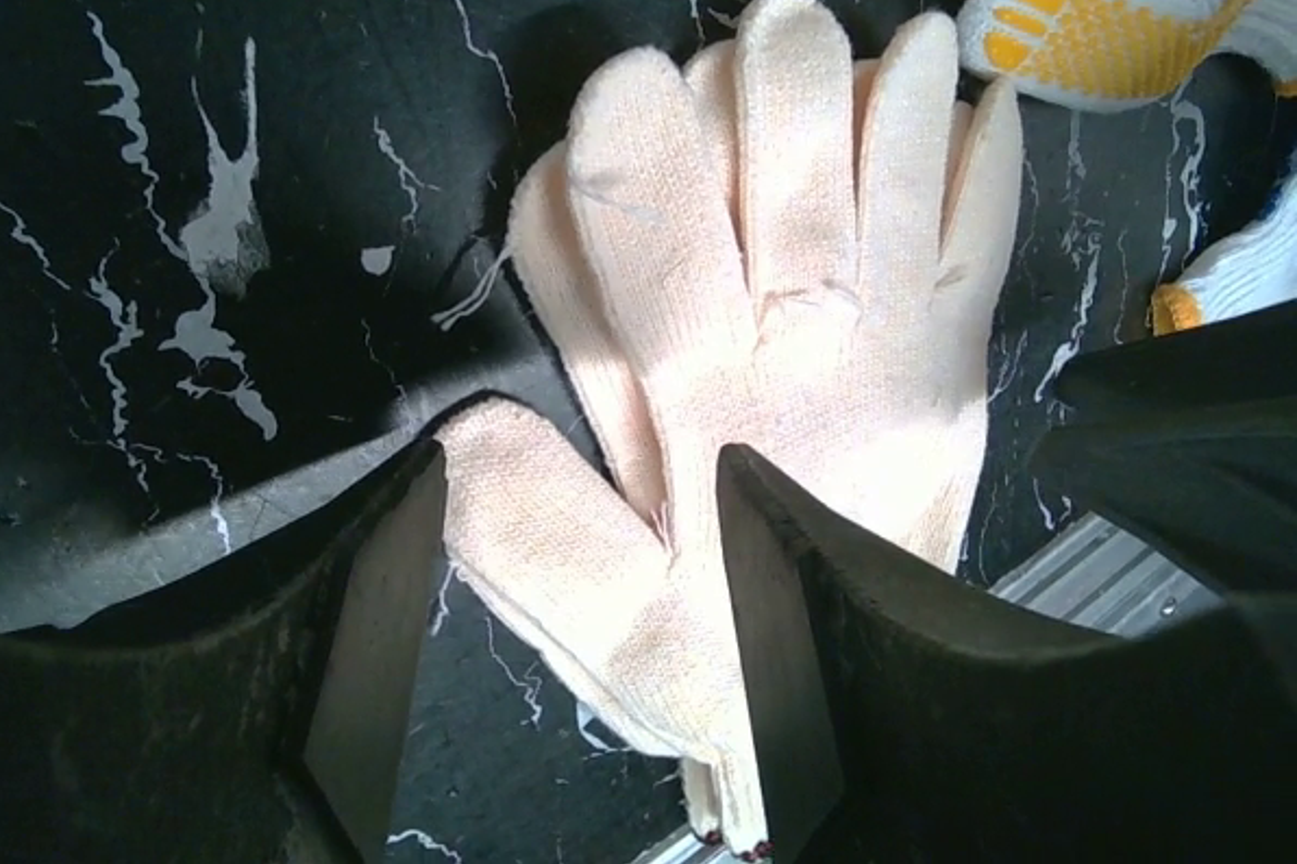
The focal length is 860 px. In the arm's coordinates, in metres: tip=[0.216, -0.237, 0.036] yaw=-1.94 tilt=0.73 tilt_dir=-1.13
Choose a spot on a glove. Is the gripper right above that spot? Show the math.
Glove: at (810, 329)
Where the gripper would land: (524, 417)
Gap right in the picture ≈ 0.061 m
Gap up in the picture ≈ 0.012 m
Picture right, in the arm's axes = (cos(yaw), sin(yaw)) = (cos(-1.94), sin(-1.94)) = (-0.361, -0.933)
Picture up, in the arm's axes = (-sin(yaw), cos(yaw)) = (0.933, -0.361)
Move = gap right * picture right + gap up * picture up = 0.061 * (-0.361, -0.933) + 0.012 * (0.933, -0.361) = (-0.011, -0.061) m
Goal = tip + move = (0.216, -0.237) + (-0.011, -0.061) = (0.205, -0.298) m
Distance to move = sqrt((-0.011)^2 + (-0.061)^2) = 0.062 m
Lined up (within 0.02 m)? 0.062 >= 0.02, so no
